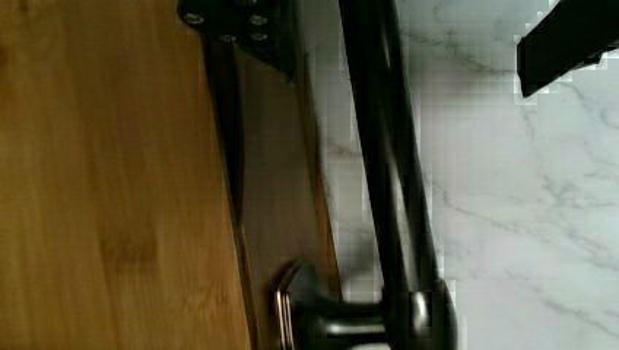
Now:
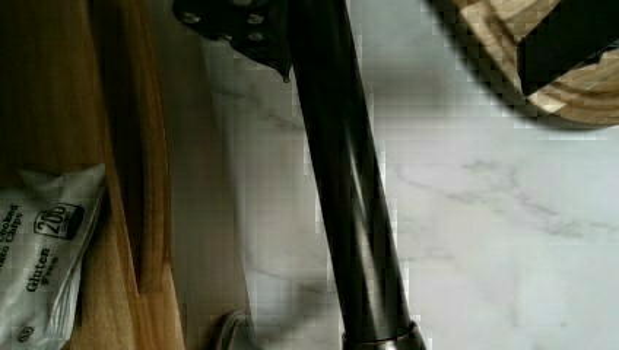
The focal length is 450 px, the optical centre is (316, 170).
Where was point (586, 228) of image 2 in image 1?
out of view
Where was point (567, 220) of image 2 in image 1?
out of view
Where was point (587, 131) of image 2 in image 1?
out of view
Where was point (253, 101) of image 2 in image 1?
[452, 48]
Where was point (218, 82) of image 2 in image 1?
[418, 31]
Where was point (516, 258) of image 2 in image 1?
out of view
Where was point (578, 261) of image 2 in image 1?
out of view
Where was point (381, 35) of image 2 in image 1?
out of view
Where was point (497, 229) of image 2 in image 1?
out of view
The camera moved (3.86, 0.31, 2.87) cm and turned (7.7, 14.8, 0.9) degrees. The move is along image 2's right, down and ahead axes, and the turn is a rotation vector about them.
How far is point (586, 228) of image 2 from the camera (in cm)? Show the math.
Same point in image 1: out of view, so can't triangulate
Depth by eye ≈ 22.4 cm
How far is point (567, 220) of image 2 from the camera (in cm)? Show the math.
Same point in image 1: out of view, so can't triangulate
Depth by eye ≈ 22.4 cm
